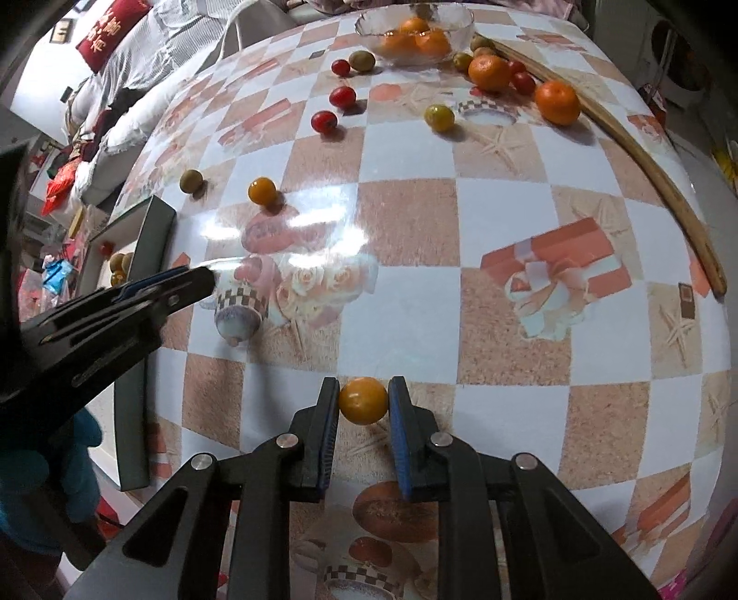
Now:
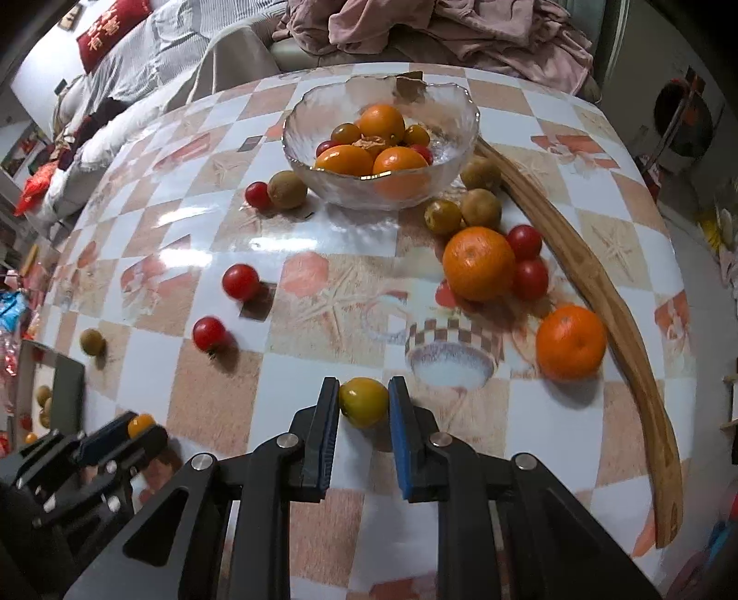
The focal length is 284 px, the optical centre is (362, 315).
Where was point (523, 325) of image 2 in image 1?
[526, 104]
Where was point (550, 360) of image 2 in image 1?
[543, 104]
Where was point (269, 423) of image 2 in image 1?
[375, 154]
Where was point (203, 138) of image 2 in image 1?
[270, 61]
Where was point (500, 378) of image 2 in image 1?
[520, 122]
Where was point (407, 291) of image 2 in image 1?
[451, 92]
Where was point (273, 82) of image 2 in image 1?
[317, 23]
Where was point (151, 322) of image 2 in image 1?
[261, 144]
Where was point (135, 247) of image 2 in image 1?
[230, 122]
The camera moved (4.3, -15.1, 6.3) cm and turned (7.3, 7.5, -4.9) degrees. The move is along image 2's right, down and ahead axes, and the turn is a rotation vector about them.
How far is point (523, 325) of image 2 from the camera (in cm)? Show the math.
In image 1: (526, 104)
Lens distortion: too large to triangulate
Depth by eye ≈ 13.7 cm
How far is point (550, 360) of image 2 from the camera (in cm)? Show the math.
In image 1: (543, 104)
Lens distortion: too large to triangulate
Depth by eye ≈ 11.1 cm
